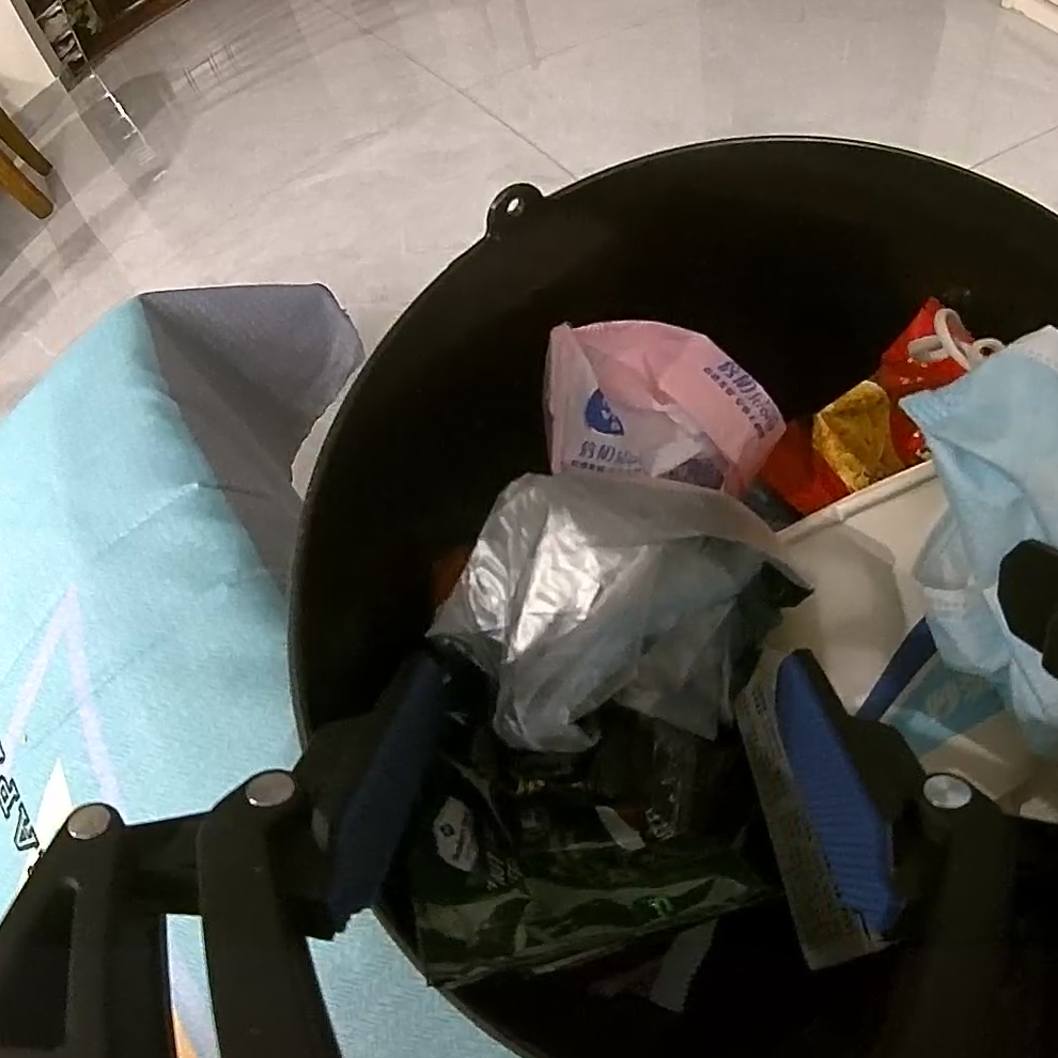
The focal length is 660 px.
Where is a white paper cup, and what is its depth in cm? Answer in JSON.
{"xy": [857, 559], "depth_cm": 14.8}
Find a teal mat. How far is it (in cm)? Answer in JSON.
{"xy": [45, 559], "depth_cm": 16.4}
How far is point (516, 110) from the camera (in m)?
0.809
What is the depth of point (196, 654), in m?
0.145
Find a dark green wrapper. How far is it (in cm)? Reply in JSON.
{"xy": [569, 869], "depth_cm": 9.7}
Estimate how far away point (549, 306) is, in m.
0.160
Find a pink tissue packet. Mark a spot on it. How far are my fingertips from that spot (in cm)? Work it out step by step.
Where the fingertips would meet: at (607, 669), depth ~ 13.1 cm
Pink tissue packet: at (654, 409), depth ~ 16.9 cm
Ahead = object depth - fingertip depth = 16.9 - 13.1 = 3.8 cm
Right of the fingertips ~ 1.2 cm
Down from the fingertips ~ -5.7 cm
Distance = sqrt(ahead**2 + right**2 + down**2) = sqrt(3.8**2 + 1.2**2 + (-5.7)**2) = 7.0 cm
